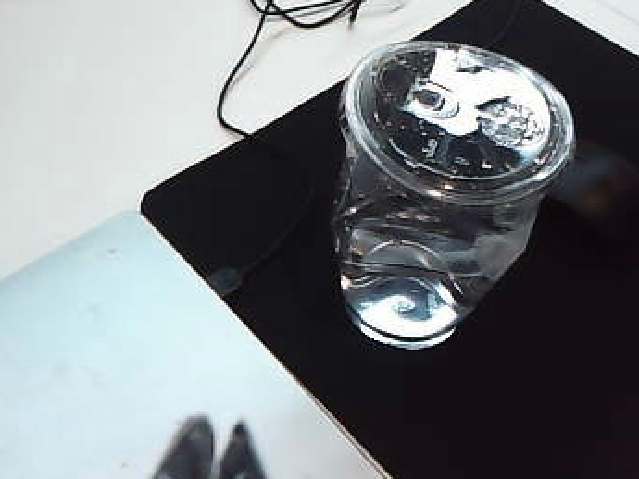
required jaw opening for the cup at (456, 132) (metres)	0.09
